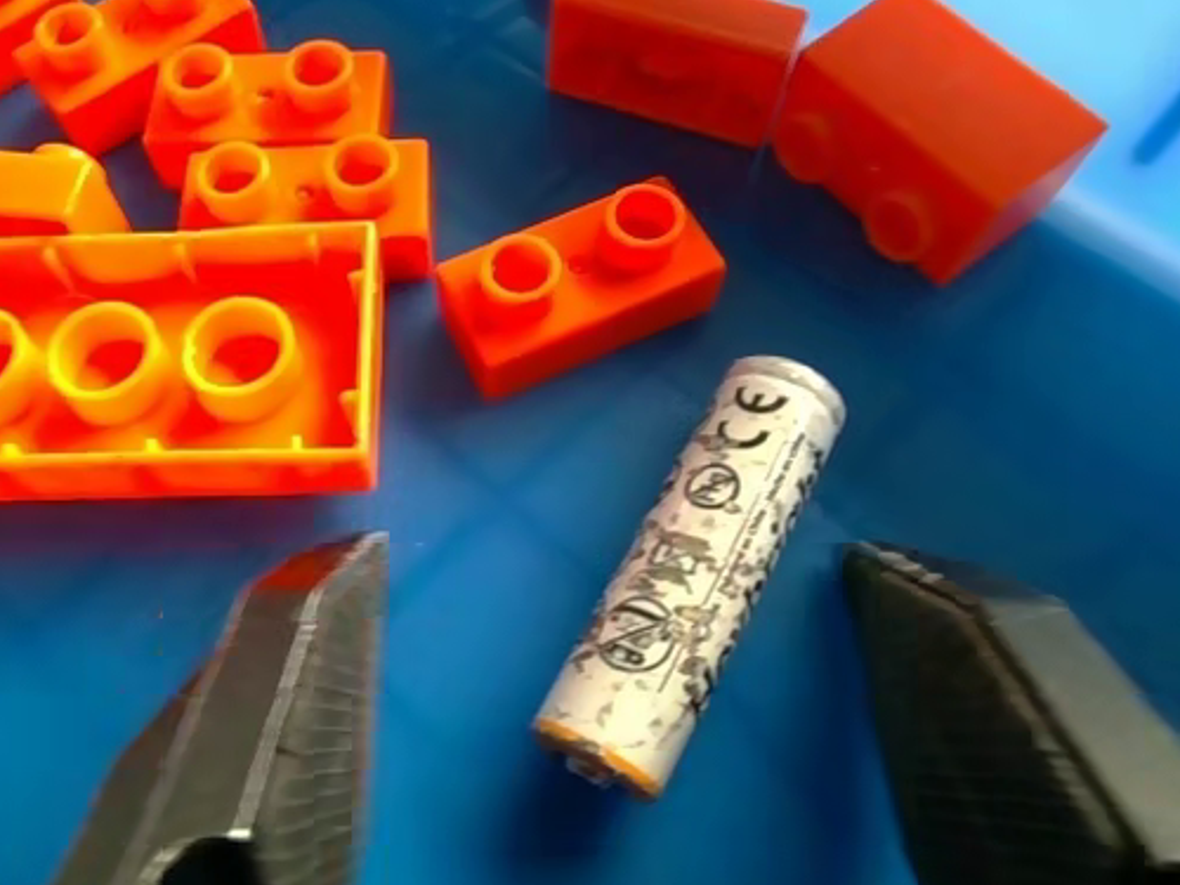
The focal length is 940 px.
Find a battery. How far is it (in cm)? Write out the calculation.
Location: (690, 572)
Edges: (635, 540), (755, 600)
Size in the image = √((755 - 635)² + (600 - 540)²) = 134 px
Real size ≈ 1.3 cm
Depth = focal length · real size / size in the image = 940 · 1.3 / 134 = 9.1 cm
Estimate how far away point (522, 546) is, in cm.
10.9
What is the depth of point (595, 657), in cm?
9.1
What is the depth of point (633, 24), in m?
0.121
